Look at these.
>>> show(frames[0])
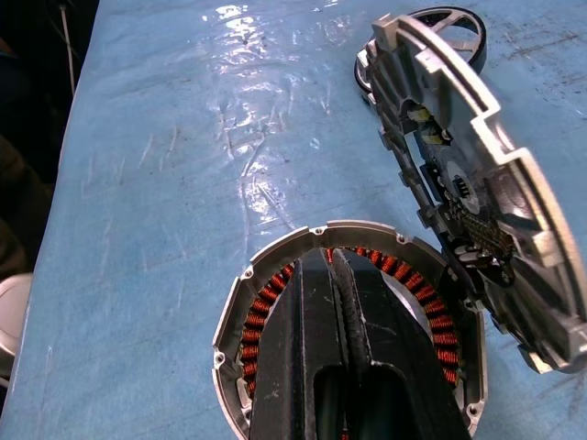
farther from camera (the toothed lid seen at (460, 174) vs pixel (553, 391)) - pixel (553, 391)
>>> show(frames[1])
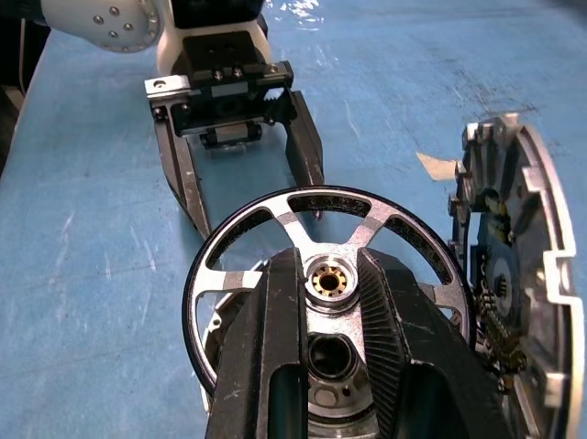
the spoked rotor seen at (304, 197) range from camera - 123 mm
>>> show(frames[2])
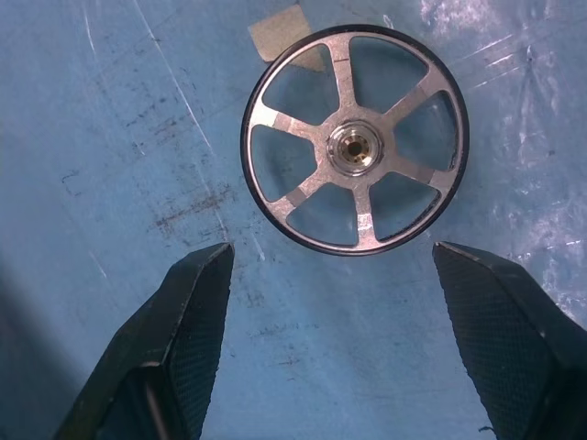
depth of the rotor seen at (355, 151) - 132 mm
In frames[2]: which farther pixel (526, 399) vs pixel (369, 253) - pixel (369, 253)
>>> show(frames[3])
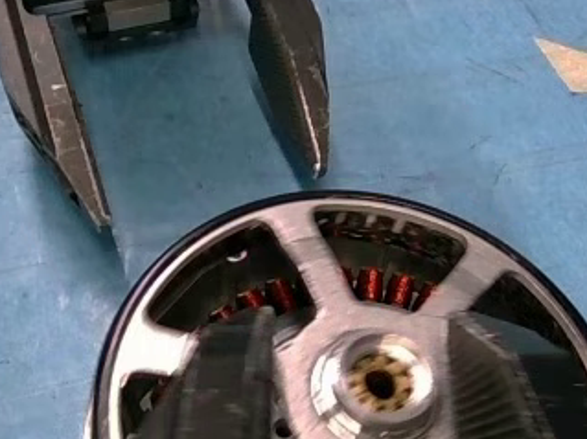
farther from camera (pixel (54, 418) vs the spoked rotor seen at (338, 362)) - pixel (54, 418)
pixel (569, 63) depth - 234 mm
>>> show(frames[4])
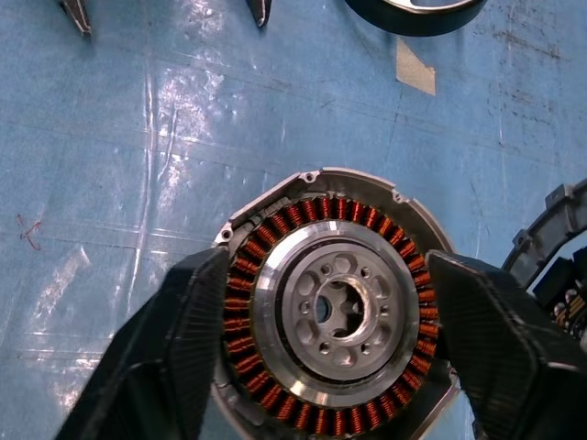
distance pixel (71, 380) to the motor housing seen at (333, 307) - 88 mm
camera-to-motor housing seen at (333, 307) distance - 112 mm
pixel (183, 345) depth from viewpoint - 66 mm
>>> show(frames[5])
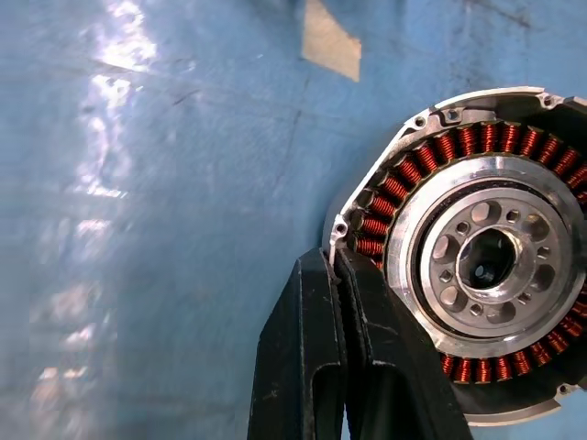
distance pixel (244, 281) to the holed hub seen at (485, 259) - 77 mm
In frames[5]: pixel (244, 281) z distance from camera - 112 mm
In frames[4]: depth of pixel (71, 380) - 116 mm
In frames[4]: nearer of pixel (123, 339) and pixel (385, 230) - pixel (123, 339)
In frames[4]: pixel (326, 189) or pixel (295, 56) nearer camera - pixel (326, 189)
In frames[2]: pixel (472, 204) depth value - 148 mm
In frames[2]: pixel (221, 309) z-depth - 96 mm
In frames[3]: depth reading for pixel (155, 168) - 199 mm
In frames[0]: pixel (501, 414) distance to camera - 133 mm
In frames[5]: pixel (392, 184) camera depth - 107 mm
